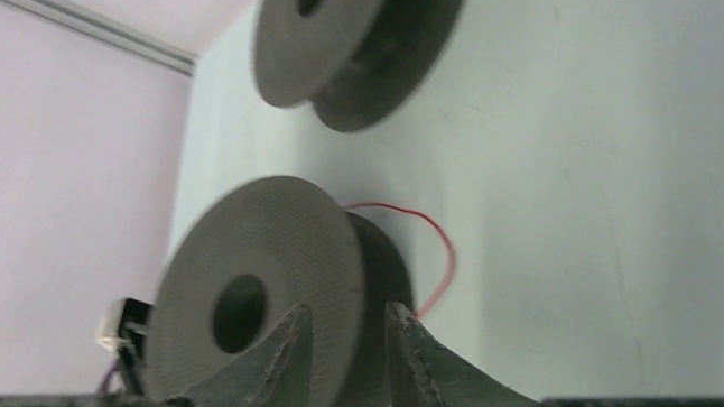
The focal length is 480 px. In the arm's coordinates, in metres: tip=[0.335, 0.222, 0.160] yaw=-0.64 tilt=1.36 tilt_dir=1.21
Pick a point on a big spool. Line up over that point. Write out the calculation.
Big spool: at (278, 250)
Going straight down, the gripper lands at: (582, 351)
Offset right in the image ≈ -0.150 m
Offset up in the image ≈ 0.077 m
Image right, in the arm's axes = (cos(yaw), sin(yaw)) = (cos(-0.64), sin(-0.64)) = (0.802, -0.597)
Image up, in the arm's axes = (-sin(yaw), cos(yaw)) = (0.597, 0.802)
Move = offset right * image right + offset up * image up = -0.150 * (0.802, -0.597) + 0.077 * (0.597, 0.802) = (-0.074, 0.151) m
New position = tip + move = (0.335, 0.222) + (-0.074, 0.151) = (0.261, 0.373) m
Distance to move = sqrt((-0.074)^2 + 0.151^2) = 0.168 m
Lined up already (within 0.02 m)? 0.168 >= 0.02, so no
